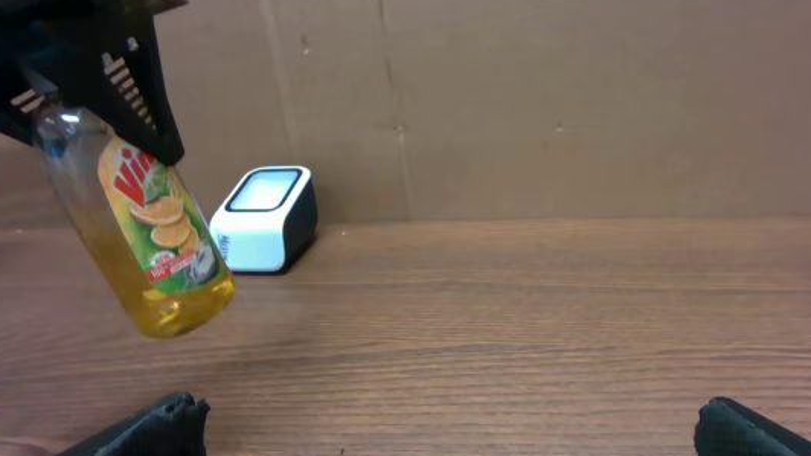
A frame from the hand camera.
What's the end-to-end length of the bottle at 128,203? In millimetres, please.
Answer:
126 mm
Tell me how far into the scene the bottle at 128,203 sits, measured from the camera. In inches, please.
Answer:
10.0 in
